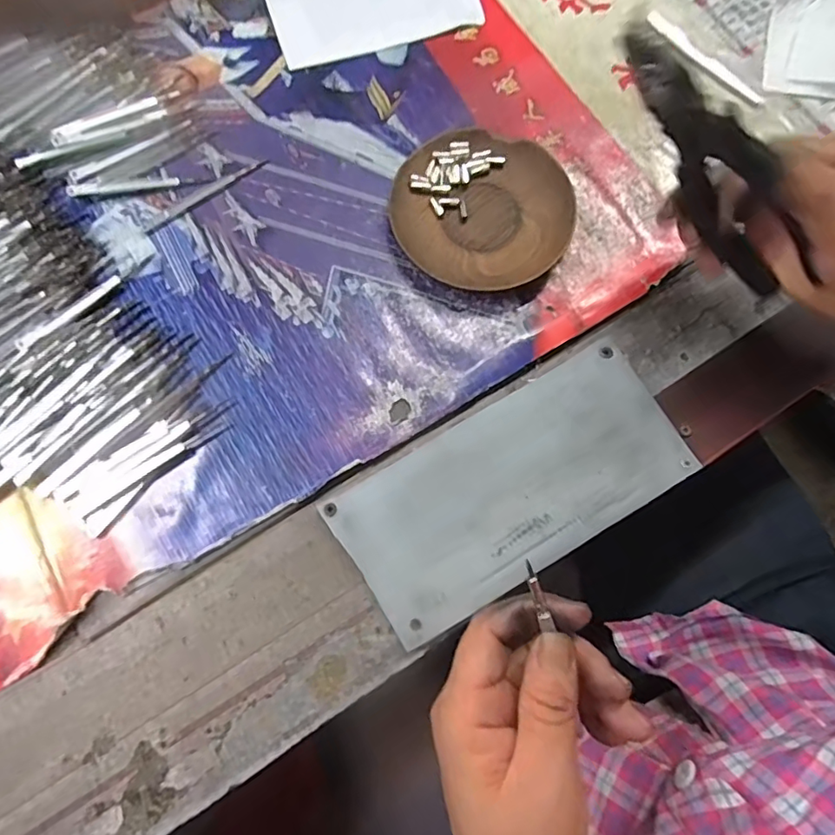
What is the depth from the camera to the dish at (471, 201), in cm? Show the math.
Opposite edges: (387, 210), (576, 210)
Actual size parallel to the image plane ~ 12.3 cm
Size in pixels = 576 - 387 = 189 px
Focal length ~ 550 px
Distance from the camera = focal length * actual size / size in pixels = 550 * 12.3 / 189 = 35.8 cm
